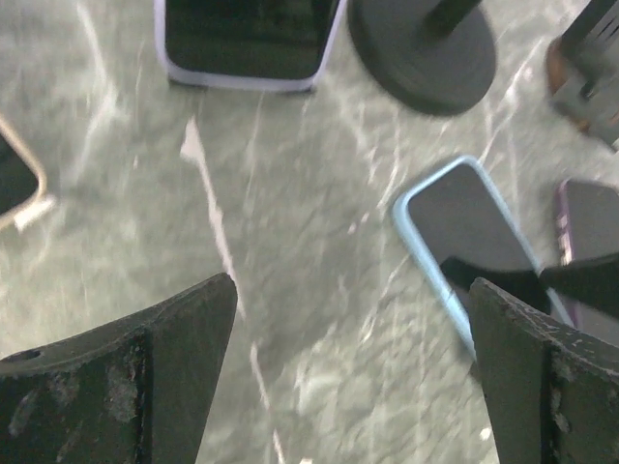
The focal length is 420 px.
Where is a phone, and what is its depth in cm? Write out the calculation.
Pixel: (233, 43)
Endpoints: (156, 45), (331, 45)
Apparent span = 331 - 156 = 175 px
Physical span ~ 7.6 cm
Depth = focal length * physical span / apparent span = 420 * 7.6 / 175 = 18.2 cm
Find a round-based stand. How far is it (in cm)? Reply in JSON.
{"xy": [427, 52], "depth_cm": 26.2}
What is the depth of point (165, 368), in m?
0.10
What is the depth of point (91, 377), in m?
0.07
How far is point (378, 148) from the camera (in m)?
0.25
